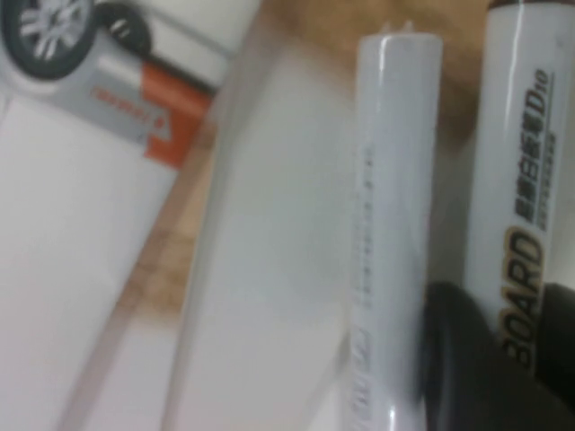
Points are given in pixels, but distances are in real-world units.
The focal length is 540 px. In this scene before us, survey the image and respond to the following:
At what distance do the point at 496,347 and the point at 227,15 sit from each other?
81 millimetres

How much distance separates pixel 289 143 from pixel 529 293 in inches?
2.29

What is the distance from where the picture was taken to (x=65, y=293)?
117 millimetres

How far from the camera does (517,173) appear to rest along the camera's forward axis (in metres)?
0.097

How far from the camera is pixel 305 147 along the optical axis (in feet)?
0.406

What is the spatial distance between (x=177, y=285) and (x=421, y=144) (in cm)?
6.0

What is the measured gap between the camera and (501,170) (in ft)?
0.321

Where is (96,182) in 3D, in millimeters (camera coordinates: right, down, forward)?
(-38, -8, 113)

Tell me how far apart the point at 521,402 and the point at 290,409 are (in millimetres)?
72

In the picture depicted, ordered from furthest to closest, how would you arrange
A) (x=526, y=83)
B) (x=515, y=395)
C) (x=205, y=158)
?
(x=205, y=158) → (x=526, y=83) → (x=515, y=395)

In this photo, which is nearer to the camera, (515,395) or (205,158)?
(515,395)

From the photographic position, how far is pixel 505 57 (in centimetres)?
9.5

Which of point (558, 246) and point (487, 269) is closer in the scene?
point (487, 269)

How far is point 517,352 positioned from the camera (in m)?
0.085

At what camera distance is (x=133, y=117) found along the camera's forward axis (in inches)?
4.37

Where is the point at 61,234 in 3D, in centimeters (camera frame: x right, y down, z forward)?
(-4.6, 0.3, 11.4)

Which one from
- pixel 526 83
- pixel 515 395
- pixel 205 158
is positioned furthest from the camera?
pixel 205 158

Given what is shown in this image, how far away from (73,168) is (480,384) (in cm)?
8.6

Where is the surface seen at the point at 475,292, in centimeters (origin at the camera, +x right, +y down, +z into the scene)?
(3.7, 1.4, 10.4)

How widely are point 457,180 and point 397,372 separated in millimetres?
48

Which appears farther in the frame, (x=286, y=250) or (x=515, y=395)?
(x=286, y=250)

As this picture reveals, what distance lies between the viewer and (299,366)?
132mm

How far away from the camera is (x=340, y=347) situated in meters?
0.133
